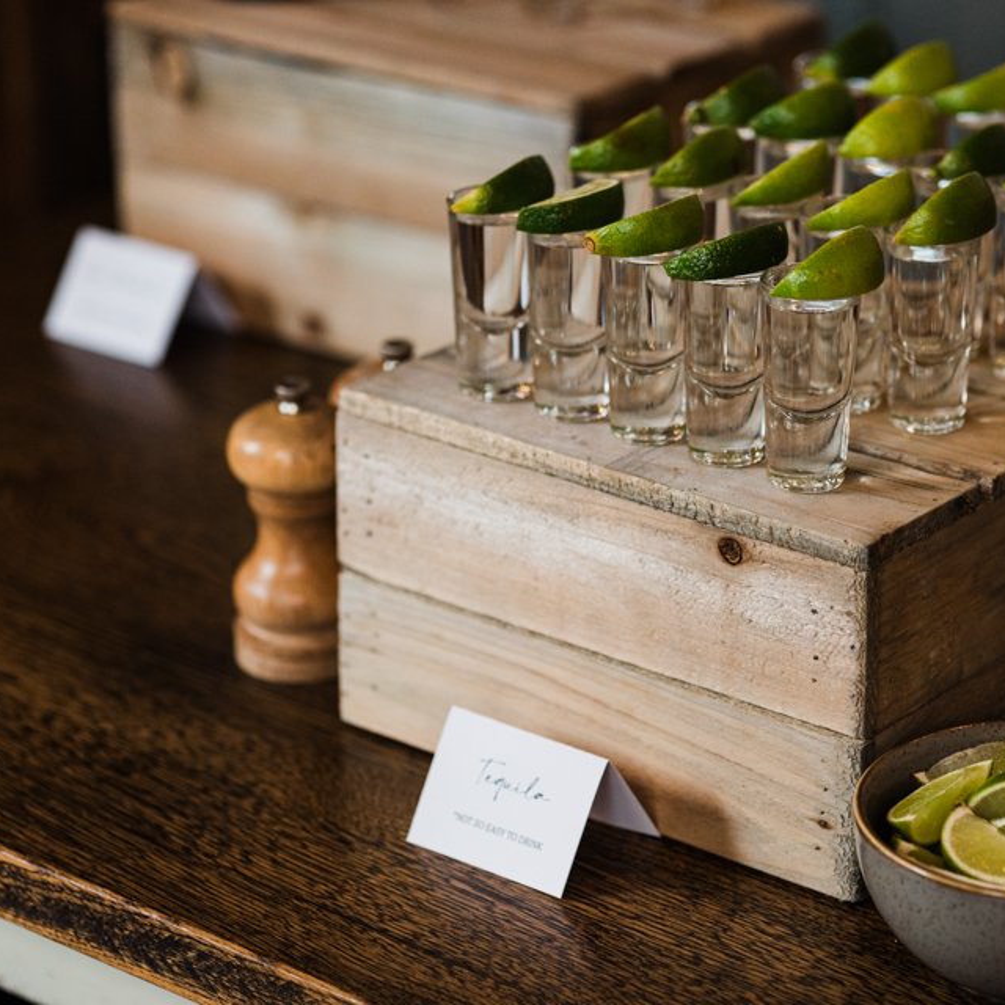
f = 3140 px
**how far apart the lime wedge on glass rim located at (732,255) and the wooden pepper grinder located at (286,537)
No need to be exact. Write numbers in words.**
Thirty centimetres.

**Distance of the clear glass shot glass located at (806,387) from the lens? No need to be exact. Write numbers in words.**
One hundred eighteen centimetres.

**Depth reading at the lime wedge on glass rim located at (732,255)? No need to be exact. Write numbers in words.**
One hundred seventeen centimetres.

**Answer this for the image: the wooden pepper grinder located at (286,537) closer to the camera than the wooden crate located at (756,580)? Yes or no?**
No.

**From the camera, how far is the spot at pixel (862,698)? No need to be exact. Write numbers in words.**
One hundred seventeen centimetres.

**depth of the spot at pixel (925,628)
No need to be exact. Write numbers in words.**
One hundred twenty centimetres.

**Depth estimate for the spot at pixel (825,382), please. No need to be exact. Write numbers in words.**
One hundred eighteen centimetres.

